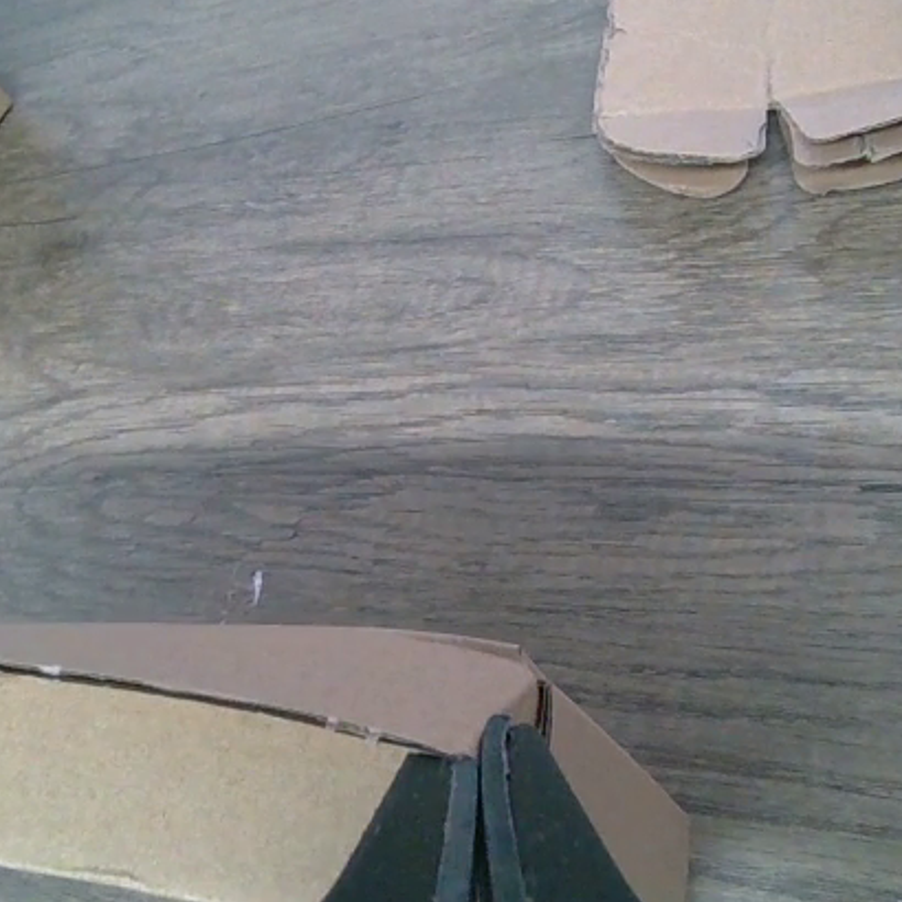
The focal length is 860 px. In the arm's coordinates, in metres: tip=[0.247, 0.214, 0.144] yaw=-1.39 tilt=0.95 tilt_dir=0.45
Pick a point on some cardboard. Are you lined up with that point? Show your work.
Cardboard: pixel (194, 762)
Spot straight below the gripper: (476, 780)
Offset right in the image ≈ -0.043 m
Offset up in the image ≈ 0.005 m
Image right, in the arm's axes = (cos(yaw), sin(yaw)) = (cos(-1.39), sin(-1.39)) = (0.180, -0.984)
Image up, in the arm's axes = (-sin(yaw), cos(yaw)) = (0.984, 0.180)
Move = offset right × image right + offset up × image up = -0.043 × (0.180, -0.984) + 0.005 × (0.984, 0.180) = (-0.003, 0.043) m
Goal = tip + move = (0.247, 0.214) + (-0.003, 0.043) = (0.244, 0.257) m
Distance to move = √((-0.003)² + 0.043²) = 0.043 m
Lined up (within 0.02 m)? 0.043 ≥ 0.02, so no
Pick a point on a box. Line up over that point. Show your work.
Box: pixel (854, 42)
Spot straight below the gripper: (476, 780)
Offset right in the image ≈ 0.088 m
Offset up in the image ≈ 0.245 m
Image right, in the arm's axes = (cos(yaw), sin(yaw)) = (cos(-1.39), sin(-1.39)) = (0.180, -0.984)
Image up, in the arm's axes = (-sin(yaw), cos(yaw)) = (0.984, 0.180)
Move = offset right × image right + offset up × image up = 0.088 × (0.180, -0.984) + 0.245 × (0.984, 0.180) = (0.257, -0.042) m
Goal = tip + move = (0.247, 0.214) + (0.257, -0.042) = (0.504, 0.172) m
Distance to move = √(0.257² + (-0.042)²) = 0.260 m
Lined up to begin with (within 0.02 m)? 0.260 ≥ 0.02, so no
